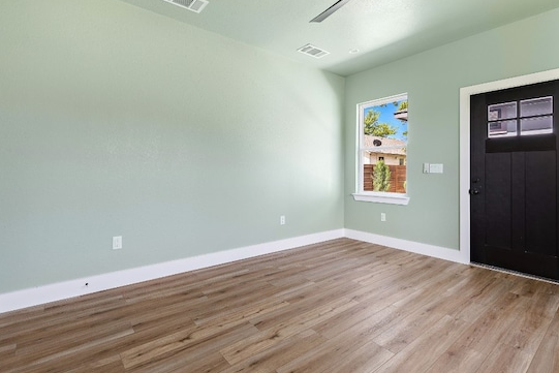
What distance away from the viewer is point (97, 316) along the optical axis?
232 centimetres

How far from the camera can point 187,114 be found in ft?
10.6

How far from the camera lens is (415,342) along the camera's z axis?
6.19 ft

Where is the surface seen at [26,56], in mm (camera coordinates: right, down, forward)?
(-2116, -1097, 2409)

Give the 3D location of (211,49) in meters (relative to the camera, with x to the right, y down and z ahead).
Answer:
(-0.81, -1.66, 3.37)

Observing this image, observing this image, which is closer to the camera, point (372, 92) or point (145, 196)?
point (145, 196)

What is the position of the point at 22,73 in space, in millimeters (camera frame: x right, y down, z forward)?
(-2141, -946, 2406)

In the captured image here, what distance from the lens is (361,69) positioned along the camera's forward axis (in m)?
4.51

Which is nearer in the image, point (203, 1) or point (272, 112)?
point (203, 1)

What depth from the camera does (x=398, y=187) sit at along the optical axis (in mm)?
4264

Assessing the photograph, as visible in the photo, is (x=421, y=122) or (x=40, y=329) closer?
(x=40, y=329)

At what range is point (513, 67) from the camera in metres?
2.99

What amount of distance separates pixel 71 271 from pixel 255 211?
6.61ft

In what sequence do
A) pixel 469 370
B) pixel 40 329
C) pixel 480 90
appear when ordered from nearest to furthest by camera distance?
pixel 469 370, pixel 40 329, pixel 480 90

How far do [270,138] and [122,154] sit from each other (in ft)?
6.03

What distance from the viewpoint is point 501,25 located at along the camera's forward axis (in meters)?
3.02

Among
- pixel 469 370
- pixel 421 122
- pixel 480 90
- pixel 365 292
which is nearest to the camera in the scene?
pixel 469 370

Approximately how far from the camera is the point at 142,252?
3015mm

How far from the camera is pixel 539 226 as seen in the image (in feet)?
9.45

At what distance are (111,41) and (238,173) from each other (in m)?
1.89

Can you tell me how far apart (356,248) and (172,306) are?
2699 mm

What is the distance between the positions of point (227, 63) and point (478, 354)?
367 cm

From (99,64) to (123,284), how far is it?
2153 millimetres
